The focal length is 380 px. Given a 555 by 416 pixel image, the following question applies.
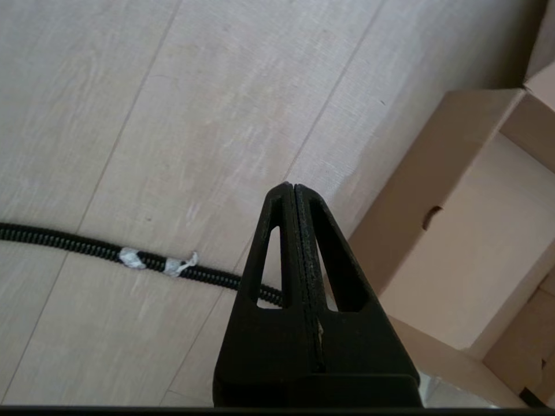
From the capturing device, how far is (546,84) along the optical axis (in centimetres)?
37.7

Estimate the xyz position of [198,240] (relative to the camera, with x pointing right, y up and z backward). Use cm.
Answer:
(-11.0, -4.3, -50.2)

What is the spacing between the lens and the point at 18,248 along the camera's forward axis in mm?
471

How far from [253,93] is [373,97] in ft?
0.500

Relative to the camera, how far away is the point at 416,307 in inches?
22.70

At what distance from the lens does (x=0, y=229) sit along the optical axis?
0.451m

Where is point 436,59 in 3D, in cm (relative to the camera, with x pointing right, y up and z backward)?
(19.7, 18.5, -47.4)

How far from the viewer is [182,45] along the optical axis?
42.9 cm

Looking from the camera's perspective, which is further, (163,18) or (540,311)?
(540,311)

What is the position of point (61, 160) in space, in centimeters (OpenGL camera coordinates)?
(-26.9, 5.9, -44.7)

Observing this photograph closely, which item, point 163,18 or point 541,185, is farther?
point 541,185

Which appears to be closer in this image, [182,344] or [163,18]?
[163,18]

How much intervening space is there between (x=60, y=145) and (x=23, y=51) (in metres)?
0.110

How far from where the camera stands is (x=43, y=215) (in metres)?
0.464

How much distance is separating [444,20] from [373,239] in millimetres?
281

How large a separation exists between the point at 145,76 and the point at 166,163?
0.106m

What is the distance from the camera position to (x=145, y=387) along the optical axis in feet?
1.799

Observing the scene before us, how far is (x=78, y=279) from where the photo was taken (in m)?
0.494

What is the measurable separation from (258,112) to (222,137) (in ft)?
0.178

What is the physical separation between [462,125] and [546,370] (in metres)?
0.385

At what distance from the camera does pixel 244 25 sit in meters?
0.432
